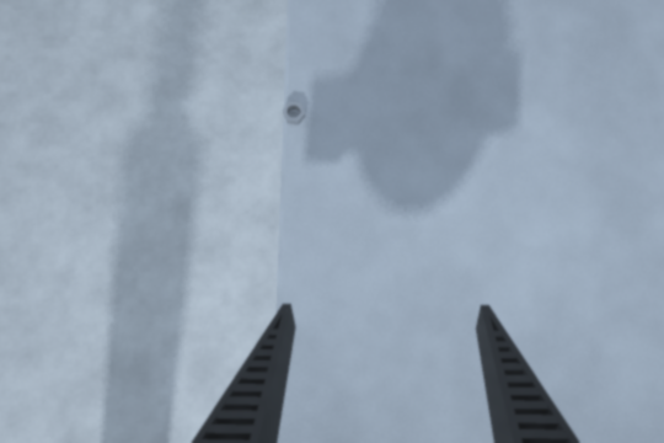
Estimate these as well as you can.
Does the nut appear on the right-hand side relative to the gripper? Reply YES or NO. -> NO.
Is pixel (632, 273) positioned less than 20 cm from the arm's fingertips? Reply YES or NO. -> YES.
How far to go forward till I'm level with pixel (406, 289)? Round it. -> 5 cm.
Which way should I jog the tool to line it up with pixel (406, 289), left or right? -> Right.
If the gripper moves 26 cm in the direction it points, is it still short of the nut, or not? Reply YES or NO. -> NO.
